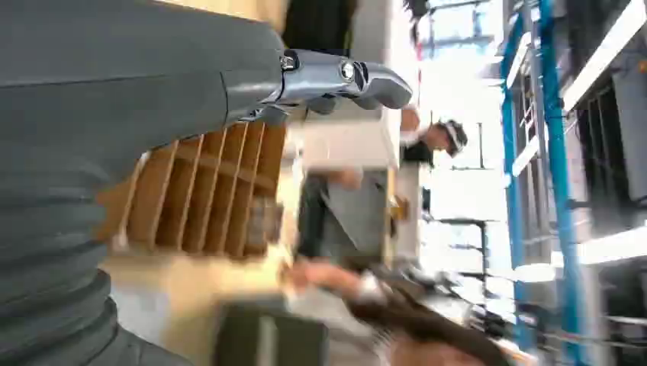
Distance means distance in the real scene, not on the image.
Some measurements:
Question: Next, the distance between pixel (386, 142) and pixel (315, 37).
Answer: 12.1 in.

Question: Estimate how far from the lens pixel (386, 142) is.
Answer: 26.4 in.

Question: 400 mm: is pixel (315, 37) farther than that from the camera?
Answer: Yep.

